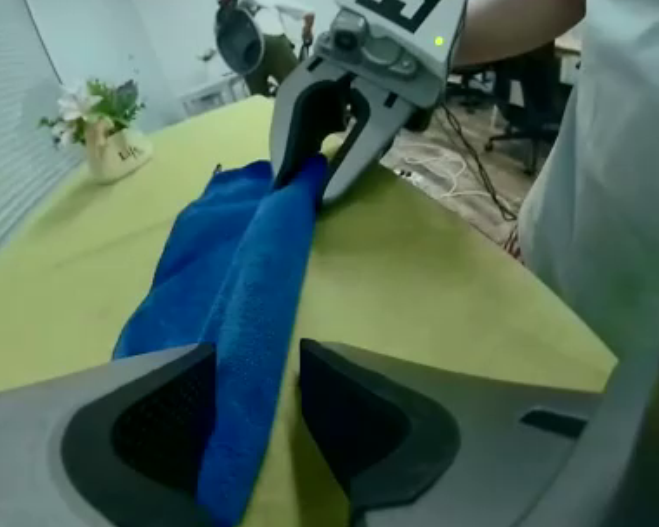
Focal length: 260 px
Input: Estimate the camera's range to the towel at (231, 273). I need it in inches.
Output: Approximately 5.2 in.
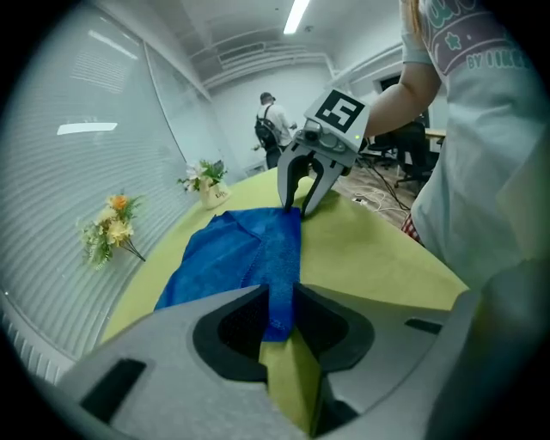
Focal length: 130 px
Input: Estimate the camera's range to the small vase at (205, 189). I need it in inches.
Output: Approximately 16.7 in.
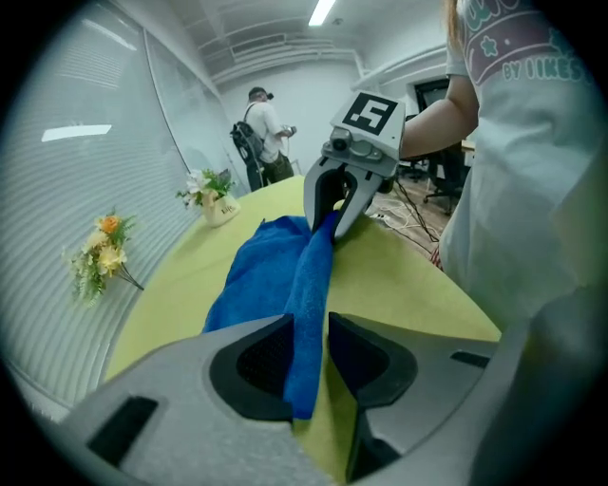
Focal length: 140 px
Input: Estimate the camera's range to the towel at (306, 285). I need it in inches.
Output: Approximately 4.9 in.
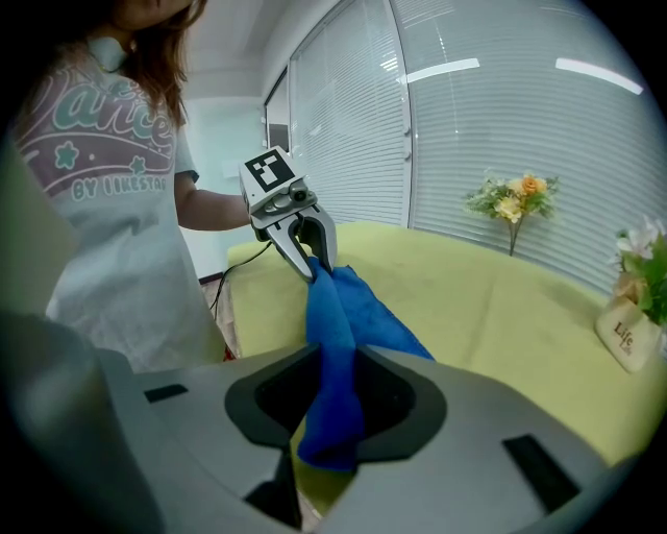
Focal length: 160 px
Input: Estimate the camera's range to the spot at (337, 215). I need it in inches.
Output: Approximately 37.3 in.
